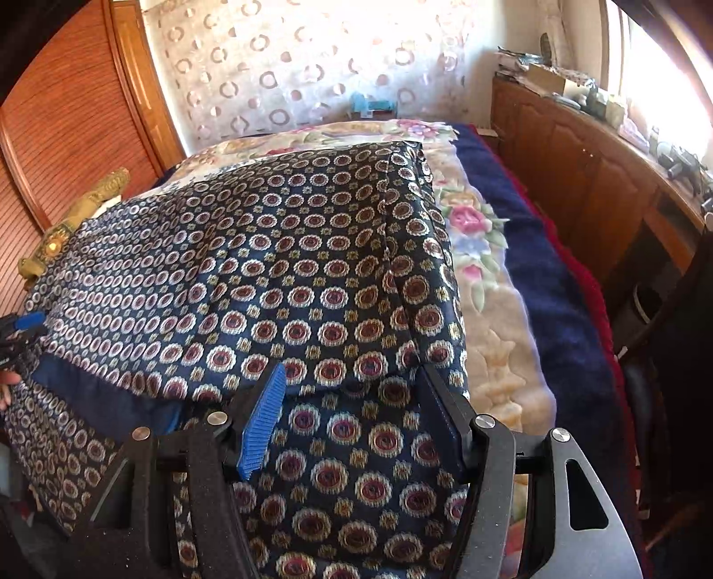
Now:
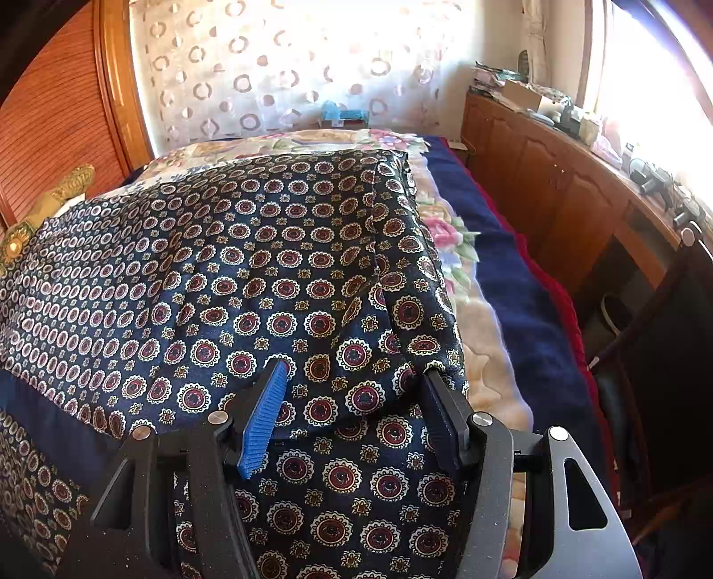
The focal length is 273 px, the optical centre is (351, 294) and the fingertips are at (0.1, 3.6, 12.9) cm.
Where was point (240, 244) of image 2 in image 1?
[268, 232]
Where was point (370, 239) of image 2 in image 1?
[382, 221]
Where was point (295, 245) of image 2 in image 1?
[316, 231]
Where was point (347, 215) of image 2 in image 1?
[363, 200]
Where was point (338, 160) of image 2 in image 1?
[356, 153]
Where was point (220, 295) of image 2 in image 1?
[249, 276]
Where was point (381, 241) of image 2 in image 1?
[391, 223]
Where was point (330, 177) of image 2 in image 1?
[348, 168]
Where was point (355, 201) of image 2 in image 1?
[370, 187]
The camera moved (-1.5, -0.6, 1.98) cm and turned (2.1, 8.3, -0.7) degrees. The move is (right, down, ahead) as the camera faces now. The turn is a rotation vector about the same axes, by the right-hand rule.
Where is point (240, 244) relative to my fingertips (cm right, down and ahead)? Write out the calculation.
Match in image 1: (268, 232)
Lens distortion: too large to triangulate
Depth ~ 16.6 cm
Right of the camera ~ -7.2 cm
Down from the camera ~ -3.3 cm
Offset = (right, down, depth) - fingertips = (-7.2, -3.3, 16.6) - (0.1, 3.6, 12.9) = (-7.3, -6.9, 3.7) cm
Is that point where the fingertips would close? no
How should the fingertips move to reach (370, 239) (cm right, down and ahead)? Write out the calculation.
Match in image 1: (382, 221)
Lens distortion: small
Without the rotation = (382, 221) rotated by (-2.1, -8.3, 0.7) degrees = (343, 232)
Disparity in x = 343 - 370 = -27 px
Pixels from centre = 343 - 351 = -8 px
Depth = (focal length * move right - pixels from centre * move ahead) / disparity = (273 * (-1.5) - (-8) * 1.98) / (-27) = (-409.5 - (-15.84)) / (-27) = -393.66 / (-27) = 14.6 cm
Right of the camera = (x - centre x) * depth / focal length = (370 - 351) * 14.6 / 273 = 1.0 cm
Down from the camera = (y - centre y) * depth / focal length = (239 - 294) * 14.6 / 273 = -2.9 cm
Offset = (right, down, depth) - fingertips = (1.0, -2.9, 14.6) - (0.1, 3.6, 12.9) = (0.9, -6.5, 1.7) cm
Is that point where the fingertips would close? no
